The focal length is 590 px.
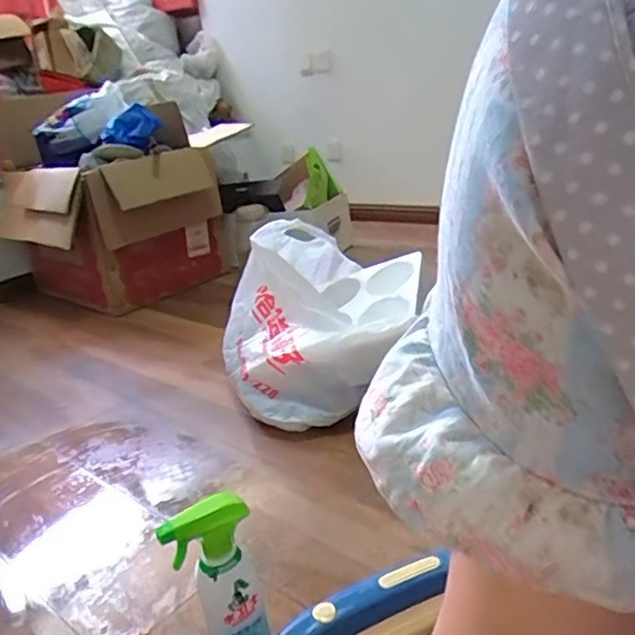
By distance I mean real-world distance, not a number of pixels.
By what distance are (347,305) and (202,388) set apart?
1.458 ft

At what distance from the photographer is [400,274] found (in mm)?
1174

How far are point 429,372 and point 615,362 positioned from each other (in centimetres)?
6.9

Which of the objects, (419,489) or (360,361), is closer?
(419,489)

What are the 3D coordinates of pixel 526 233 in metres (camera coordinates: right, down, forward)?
(0.053, -0.021, 0.151)

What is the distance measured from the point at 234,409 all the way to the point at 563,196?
3.967 feet

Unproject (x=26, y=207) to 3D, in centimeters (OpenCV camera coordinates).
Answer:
(-91.5, -34.5, 186.0)

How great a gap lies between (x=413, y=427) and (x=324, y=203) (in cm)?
206.5

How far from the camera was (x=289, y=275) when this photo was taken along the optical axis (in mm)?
1393

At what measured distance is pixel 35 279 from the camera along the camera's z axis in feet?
7.225

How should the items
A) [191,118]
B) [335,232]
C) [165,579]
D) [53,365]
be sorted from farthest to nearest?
[191,118], [335,232], [53,365], [165,579]

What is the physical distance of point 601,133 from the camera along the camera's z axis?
13.4 cm

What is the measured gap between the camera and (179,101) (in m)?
2.604

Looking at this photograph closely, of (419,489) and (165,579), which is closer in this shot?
(419,489)

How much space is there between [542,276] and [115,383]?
4.623 feet

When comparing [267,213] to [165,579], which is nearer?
[165,579]

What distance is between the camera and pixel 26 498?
1056mm

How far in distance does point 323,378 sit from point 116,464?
0.437m

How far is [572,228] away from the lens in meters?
0.143

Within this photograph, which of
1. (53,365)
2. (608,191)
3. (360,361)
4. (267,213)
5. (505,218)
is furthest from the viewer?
(267,213)

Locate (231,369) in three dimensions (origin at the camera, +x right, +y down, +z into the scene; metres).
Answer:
(-0.183, 0.112, 1.263)

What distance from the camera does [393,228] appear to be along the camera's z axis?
262.8 cm

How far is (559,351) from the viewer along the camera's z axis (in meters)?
0.161
